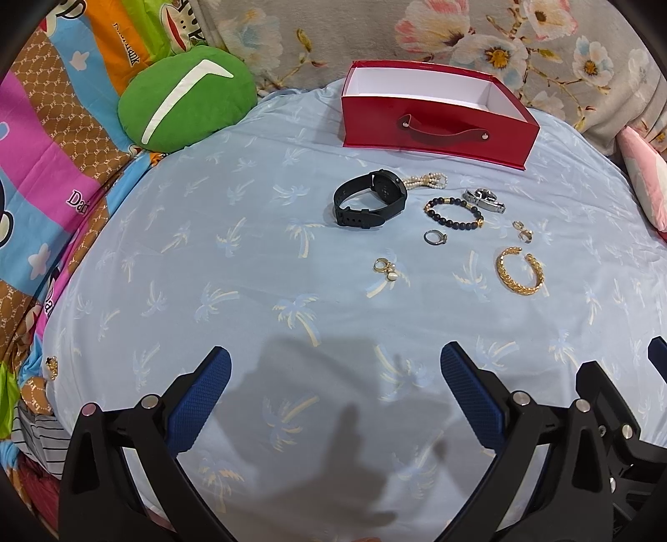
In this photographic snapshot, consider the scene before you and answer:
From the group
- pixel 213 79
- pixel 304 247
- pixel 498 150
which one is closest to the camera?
pixel 304 247

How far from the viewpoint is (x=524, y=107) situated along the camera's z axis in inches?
11.31

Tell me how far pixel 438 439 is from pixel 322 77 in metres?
0.731

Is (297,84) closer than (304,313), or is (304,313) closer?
(304,313)

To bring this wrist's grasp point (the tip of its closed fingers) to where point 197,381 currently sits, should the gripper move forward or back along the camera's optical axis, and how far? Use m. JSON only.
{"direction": "back", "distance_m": 0.053}

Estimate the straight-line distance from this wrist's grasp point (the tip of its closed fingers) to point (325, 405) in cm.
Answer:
7.8

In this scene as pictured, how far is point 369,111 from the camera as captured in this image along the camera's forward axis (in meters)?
0.324

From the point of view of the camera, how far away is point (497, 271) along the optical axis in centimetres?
22.4

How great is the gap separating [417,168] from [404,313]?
0.749 ft

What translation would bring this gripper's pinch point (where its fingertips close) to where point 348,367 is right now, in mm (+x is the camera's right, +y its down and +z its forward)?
(12, 40, 58)

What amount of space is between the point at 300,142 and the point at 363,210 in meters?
0.240

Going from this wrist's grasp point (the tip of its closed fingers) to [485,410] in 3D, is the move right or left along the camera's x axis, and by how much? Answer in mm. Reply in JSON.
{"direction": "right", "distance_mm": 51}

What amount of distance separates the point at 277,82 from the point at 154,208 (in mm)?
472

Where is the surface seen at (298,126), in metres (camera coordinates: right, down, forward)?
(-0.068, -0.280, 0.440)

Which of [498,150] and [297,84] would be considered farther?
[297,84]

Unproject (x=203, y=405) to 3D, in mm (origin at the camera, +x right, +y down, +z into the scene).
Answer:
(-49, 51, 78)

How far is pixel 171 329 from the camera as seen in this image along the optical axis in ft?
0.710

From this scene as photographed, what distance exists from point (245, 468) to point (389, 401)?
123 mm

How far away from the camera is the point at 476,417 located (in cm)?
7.0

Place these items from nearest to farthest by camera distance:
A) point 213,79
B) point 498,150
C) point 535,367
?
point 535,367, point 498,150, point 213,79

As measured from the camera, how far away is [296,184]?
32.7cm

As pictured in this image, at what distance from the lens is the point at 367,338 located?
0.201 meters

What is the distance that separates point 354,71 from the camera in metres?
0.430

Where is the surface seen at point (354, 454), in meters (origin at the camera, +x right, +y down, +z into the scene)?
(0.015, 0.131, 0.149)

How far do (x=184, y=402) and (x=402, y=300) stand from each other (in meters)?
0.187

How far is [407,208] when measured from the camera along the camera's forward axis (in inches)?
11.19

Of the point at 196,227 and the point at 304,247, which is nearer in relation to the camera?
the point at 304,247
